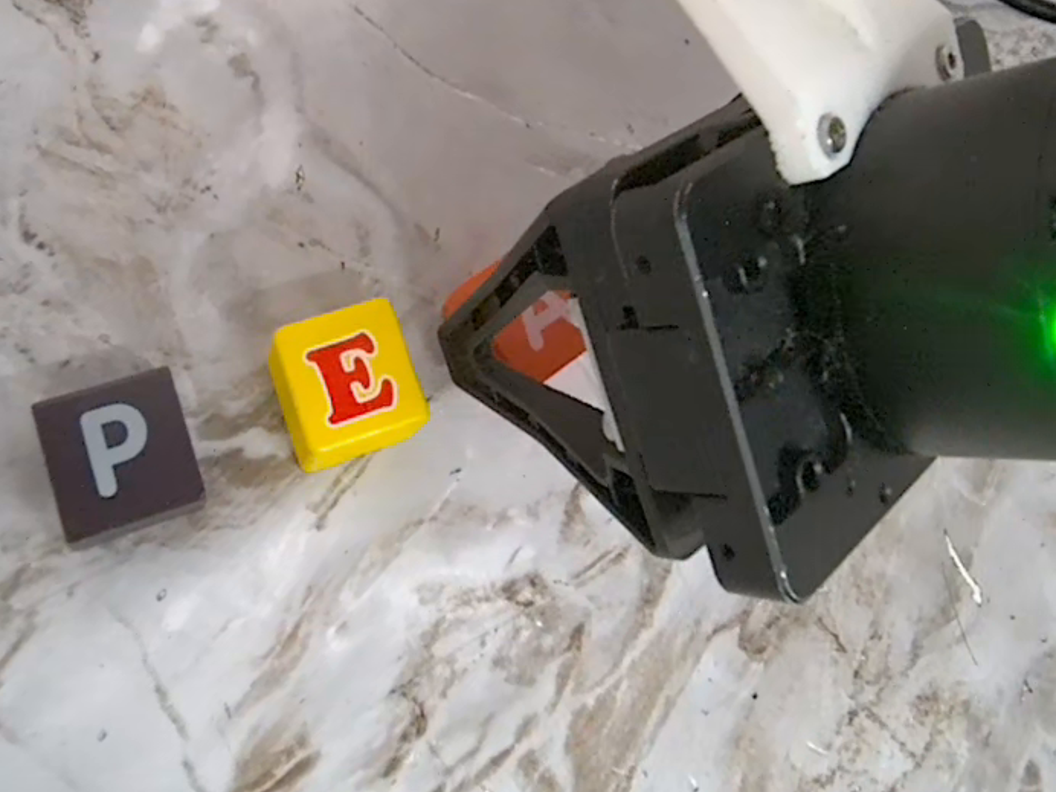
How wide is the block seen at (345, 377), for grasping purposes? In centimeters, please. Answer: 3.0 cm
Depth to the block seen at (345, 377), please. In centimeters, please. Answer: 22.9 cm
